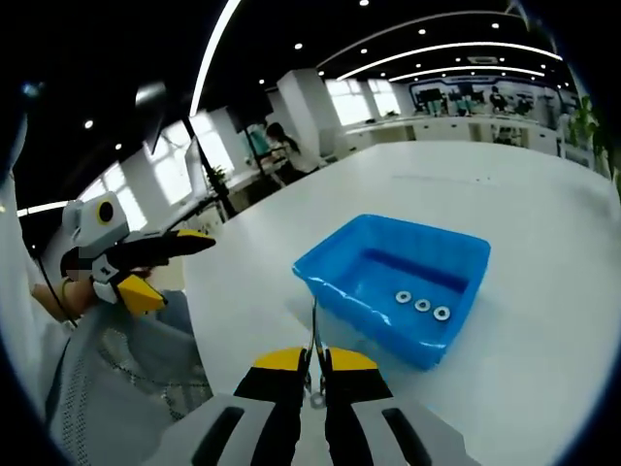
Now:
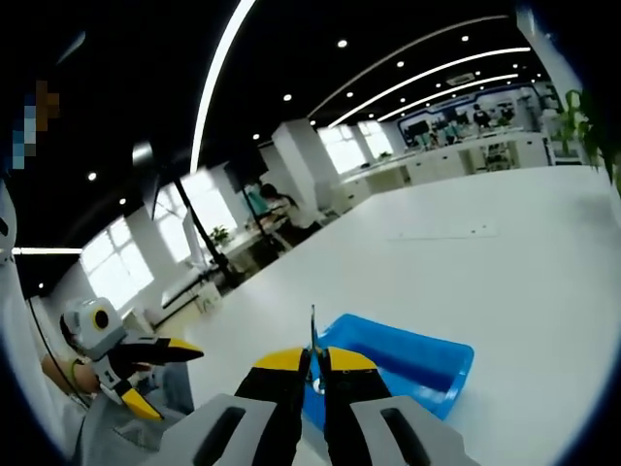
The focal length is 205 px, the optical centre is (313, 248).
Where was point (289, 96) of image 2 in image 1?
[300, 45]
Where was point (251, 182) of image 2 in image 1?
[255, 122]
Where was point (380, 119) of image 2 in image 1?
[392, 80]
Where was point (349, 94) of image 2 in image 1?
[363, 51]
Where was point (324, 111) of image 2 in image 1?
[334, 63]
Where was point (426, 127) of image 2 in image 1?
[438, 95]
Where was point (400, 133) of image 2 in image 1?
[410, 96]
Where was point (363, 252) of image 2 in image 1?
[369, 184]
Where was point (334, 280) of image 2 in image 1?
[340, 203]
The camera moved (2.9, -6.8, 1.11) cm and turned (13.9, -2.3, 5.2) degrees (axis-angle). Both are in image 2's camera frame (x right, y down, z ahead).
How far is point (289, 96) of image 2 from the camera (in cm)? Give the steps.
Match in image 1: (300, 45)
Lens distortion: too large to triangulate
Depth by eye ~ 290.9 cm
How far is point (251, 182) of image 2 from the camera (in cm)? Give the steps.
Match in image 1: (255, 122)
Lens distortion: too large to triangulate
Depth by eye ~ 178.2 cm
